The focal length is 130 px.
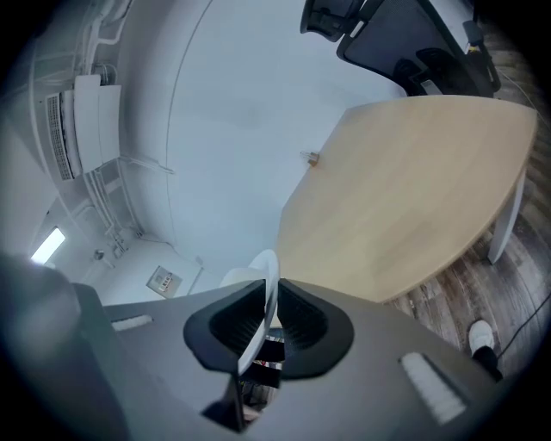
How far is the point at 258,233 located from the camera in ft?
4.843

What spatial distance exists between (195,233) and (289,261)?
1661mm

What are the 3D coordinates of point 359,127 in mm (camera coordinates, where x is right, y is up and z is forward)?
(378, 400, 452)

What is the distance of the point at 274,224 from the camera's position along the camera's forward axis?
53.28 inches

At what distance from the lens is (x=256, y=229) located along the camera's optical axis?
4.732 feet

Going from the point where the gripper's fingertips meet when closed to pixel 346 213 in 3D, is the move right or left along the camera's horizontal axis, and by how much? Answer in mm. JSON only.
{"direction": "right", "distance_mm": 227}

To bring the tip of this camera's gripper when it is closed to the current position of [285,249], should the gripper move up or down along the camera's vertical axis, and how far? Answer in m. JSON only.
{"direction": "down", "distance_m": 0.124}

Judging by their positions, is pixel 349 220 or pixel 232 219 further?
pixel 232 219

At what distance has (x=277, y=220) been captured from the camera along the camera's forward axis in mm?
1315

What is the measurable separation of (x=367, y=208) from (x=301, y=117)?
31.63 inches

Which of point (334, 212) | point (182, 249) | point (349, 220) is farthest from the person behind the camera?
point (182, 249)

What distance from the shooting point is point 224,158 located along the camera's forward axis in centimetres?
101.6

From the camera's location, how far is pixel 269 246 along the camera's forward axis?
62.22 inches

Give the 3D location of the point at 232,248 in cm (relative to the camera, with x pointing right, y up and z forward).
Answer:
(-59.2, -43.0, 174.7)

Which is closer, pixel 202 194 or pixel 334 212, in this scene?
pixel 334 212

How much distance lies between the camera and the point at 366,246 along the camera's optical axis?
256 mm

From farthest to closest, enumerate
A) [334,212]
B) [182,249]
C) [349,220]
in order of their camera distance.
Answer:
1. [182,249]
2. [334,212]
3. [349,220]

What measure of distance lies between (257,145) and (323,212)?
2.438 feet

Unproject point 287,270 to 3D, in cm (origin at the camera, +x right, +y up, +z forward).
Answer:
(6.2, -24.3, 56.8)

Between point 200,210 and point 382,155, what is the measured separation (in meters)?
1.658

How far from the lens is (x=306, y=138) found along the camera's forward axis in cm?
83.1

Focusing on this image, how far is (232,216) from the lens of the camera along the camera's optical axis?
4.563 ft

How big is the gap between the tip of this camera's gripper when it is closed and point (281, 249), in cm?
68.6

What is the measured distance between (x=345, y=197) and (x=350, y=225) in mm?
116

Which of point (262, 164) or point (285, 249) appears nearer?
point (285, 249)

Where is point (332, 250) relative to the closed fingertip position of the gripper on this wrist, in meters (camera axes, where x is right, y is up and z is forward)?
(0.179, -0.043, 0.254)

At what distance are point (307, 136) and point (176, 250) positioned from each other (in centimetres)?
278.4
